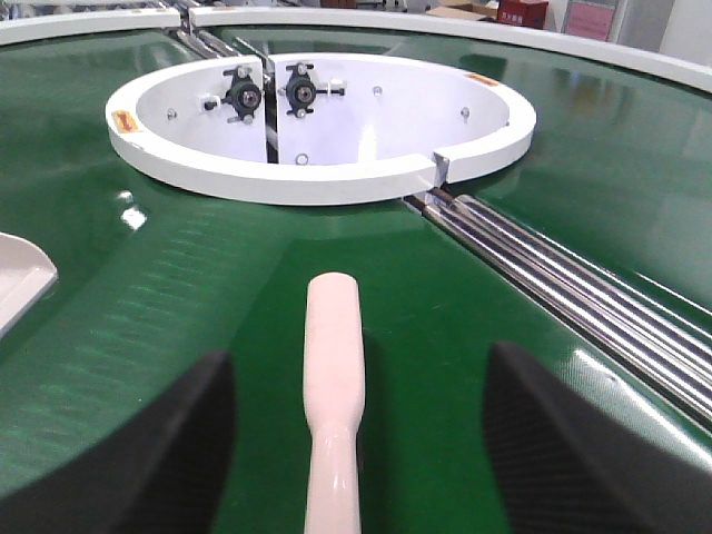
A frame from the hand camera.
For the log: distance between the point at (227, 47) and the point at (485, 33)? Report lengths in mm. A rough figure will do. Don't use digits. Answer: seven hundred one millimetres
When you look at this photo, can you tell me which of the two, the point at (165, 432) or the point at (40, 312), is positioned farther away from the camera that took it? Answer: the point at (40, 312)
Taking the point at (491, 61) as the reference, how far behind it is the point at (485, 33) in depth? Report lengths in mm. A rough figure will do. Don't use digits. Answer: two hundred four millimetres
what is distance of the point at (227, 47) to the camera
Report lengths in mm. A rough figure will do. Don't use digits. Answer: one thousand two hundred eighty-three millimetres
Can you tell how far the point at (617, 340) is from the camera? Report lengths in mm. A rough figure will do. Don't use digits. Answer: four hundred fifty-five millimetres
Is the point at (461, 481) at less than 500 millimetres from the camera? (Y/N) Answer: Y
